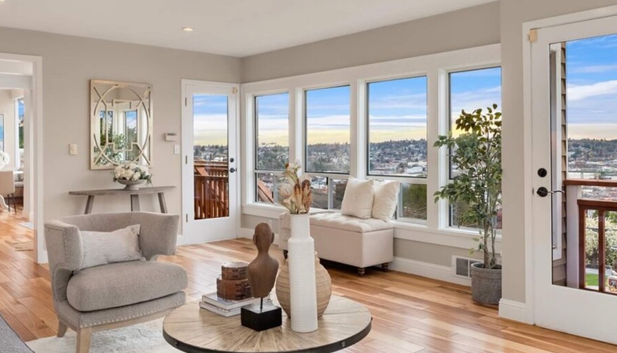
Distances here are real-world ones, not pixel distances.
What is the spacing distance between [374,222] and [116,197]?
2948 mm

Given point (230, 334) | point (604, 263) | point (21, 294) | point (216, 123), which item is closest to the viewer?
point (230, 334)

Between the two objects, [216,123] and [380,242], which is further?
[216,123]

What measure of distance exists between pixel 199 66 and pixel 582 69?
4.54 m

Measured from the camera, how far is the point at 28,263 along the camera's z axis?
547 cm

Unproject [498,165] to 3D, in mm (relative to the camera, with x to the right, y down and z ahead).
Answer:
(1474, -85, 4176)

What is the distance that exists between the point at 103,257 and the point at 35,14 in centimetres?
269

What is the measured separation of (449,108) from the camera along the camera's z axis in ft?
16.4

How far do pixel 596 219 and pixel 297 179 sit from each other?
2.26 metres

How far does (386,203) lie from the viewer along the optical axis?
17.5ft

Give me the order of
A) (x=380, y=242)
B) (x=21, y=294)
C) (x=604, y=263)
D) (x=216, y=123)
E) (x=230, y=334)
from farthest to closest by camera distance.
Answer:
1. (x=216, y=123)
2. (x=380, y=242)
3. (x=21, y=294)
4. (x=604, y=263)
5. (x=230, y=334)

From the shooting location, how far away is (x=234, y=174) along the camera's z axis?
23.2 ft

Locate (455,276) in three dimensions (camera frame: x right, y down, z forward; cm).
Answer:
(132, 90, 487)

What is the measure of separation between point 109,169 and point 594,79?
4.82 meters

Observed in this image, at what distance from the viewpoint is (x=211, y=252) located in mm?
6152

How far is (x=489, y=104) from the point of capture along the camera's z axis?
4.75m

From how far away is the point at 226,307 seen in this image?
233 centimetres

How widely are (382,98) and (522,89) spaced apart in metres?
2.01

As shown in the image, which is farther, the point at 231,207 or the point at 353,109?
the point at 231,207

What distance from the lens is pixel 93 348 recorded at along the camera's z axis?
3.20 meters

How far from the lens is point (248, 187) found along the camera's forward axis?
23.3 feet

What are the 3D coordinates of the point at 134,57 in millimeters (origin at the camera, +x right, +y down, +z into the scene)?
(-2045, -1393, 6073)

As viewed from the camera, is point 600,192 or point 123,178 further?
point 123,178
